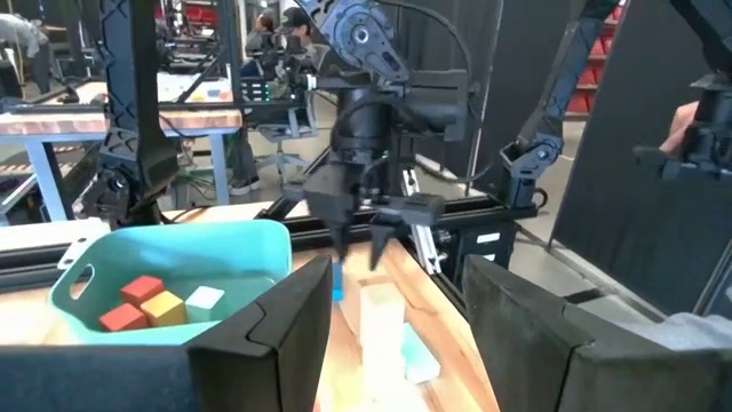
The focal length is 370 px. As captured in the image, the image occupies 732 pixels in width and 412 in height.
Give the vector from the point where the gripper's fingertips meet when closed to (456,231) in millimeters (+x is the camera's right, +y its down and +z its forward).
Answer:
(140, 19, 518)

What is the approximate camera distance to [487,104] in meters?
2.902

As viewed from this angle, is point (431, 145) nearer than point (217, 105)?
No

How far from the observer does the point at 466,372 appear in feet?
1.172

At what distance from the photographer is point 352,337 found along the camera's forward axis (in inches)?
15.51

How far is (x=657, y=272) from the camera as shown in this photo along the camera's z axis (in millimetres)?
1777

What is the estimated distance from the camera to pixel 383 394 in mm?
332

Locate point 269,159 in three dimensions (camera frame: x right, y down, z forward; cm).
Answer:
(-82.6, -41.2, 309.3)

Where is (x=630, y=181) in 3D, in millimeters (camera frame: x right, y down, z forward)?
(1326, -140, 1856)

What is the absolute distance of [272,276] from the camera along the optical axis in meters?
0.463

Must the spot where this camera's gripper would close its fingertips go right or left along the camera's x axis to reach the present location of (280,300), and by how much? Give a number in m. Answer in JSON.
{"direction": "left", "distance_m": 0.028}

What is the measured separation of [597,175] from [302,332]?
2357 mm

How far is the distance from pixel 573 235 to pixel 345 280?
2166mm

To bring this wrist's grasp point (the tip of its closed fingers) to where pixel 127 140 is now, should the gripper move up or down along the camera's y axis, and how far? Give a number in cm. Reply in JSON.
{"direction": "up", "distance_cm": 9.7}

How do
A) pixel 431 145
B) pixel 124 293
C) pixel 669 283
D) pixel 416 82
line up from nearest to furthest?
1. pixel 416 82
2. pixel 124 293
3. pixel 669 283
4. pixel 431 145

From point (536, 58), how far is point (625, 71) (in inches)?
25.68

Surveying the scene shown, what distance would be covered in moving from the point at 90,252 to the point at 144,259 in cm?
5.8

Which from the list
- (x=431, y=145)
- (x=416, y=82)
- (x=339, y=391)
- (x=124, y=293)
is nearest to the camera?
(x=339, y=391)

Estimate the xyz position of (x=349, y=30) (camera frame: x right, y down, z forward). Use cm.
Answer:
(-1.7, -16.0, 33.0)

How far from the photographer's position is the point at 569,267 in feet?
7.205

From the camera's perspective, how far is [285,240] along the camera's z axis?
1.444 feet

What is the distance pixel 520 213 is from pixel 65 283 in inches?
25.59

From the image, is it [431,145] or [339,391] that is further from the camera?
[431,145]

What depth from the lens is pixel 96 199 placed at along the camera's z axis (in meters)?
0.441

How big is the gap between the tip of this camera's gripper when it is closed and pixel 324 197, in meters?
0.245

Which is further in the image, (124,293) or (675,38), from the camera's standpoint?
(675,38)

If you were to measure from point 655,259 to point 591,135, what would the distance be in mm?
719
